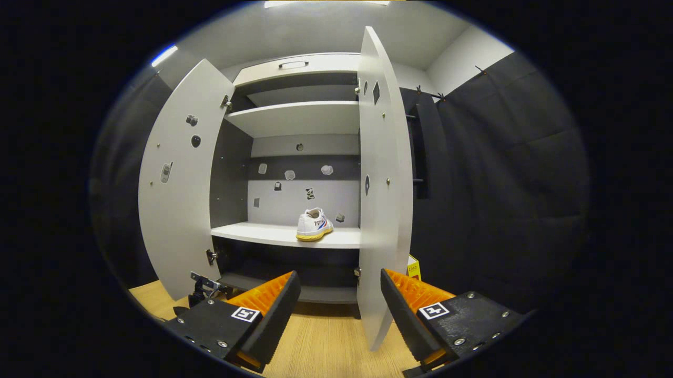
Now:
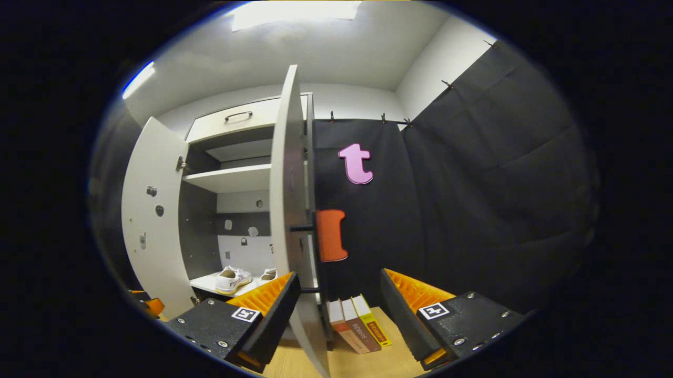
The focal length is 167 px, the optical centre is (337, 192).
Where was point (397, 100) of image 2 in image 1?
[428, 78]
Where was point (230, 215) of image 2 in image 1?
[265, 159]
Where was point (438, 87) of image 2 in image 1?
[471, 71]
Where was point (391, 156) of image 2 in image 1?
[427, 123]
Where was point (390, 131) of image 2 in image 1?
[425, 102]
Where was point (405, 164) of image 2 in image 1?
[439, 132]
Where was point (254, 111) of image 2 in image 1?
[310, 60]
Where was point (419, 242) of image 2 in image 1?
[447, 207]
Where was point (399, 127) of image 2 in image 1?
[434, 99]
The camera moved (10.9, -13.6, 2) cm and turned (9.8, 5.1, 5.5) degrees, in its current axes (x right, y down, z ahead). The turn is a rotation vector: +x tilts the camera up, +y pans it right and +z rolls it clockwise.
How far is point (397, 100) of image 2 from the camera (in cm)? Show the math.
In image 1: (428, 78)
Lens distortion: too large to triangulate
Depth ≈ 176.0 cm
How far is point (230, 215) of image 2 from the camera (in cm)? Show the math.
In image 1: (265, 159)
Lens distortion: too large to triangulate
Depth ≈ 67.3 cm
